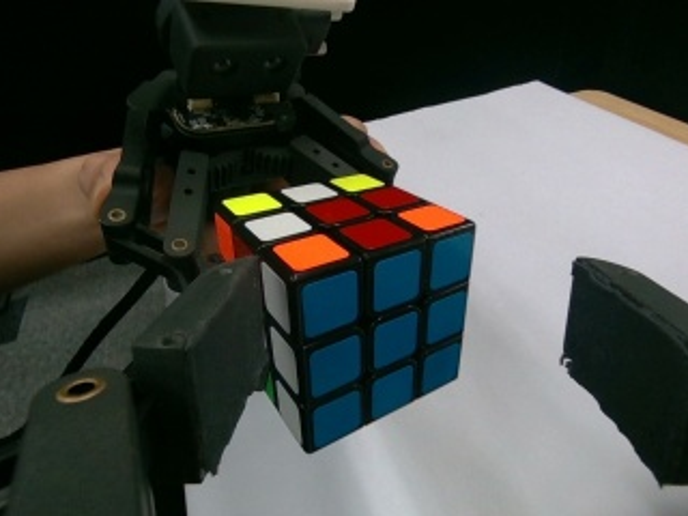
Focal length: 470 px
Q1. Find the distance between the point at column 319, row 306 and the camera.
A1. 11.4 centimeters or so.

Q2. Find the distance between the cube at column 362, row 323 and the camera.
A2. 12.2 centimeters or so.

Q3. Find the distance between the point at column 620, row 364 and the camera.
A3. 7.6 centimeters or so.

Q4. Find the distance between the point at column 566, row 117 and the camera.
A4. 52.4 centimeters or so.

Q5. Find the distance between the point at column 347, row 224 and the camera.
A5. 13.2 centimeters or so.

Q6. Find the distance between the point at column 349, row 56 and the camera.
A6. 120.2 centimeters or so.

